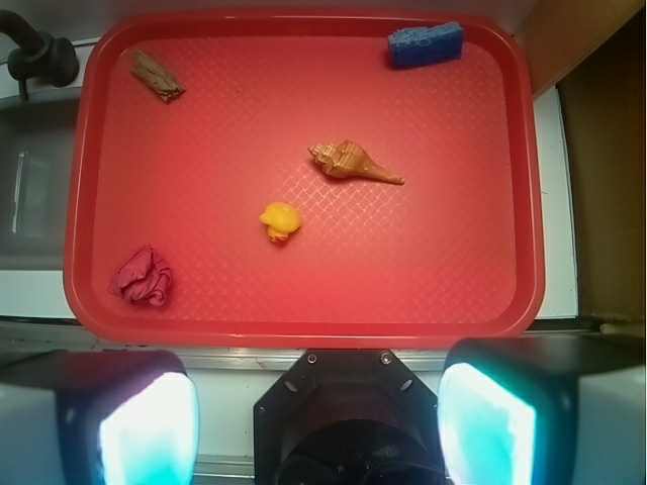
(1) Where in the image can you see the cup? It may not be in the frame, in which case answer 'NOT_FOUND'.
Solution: NOT_FOUND
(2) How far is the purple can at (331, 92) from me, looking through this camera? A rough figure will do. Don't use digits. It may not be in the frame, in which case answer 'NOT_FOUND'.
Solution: NOT_FOUND
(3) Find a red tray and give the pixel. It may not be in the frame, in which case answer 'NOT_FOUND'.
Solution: (303, 329)
